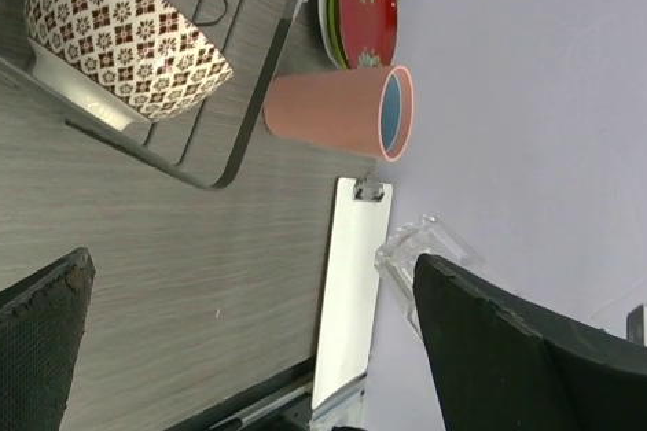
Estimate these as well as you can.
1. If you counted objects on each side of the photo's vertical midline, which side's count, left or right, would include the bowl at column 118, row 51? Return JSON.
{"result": "left"}
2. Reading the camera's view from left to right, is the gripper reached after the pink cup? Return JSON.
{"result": "no"}
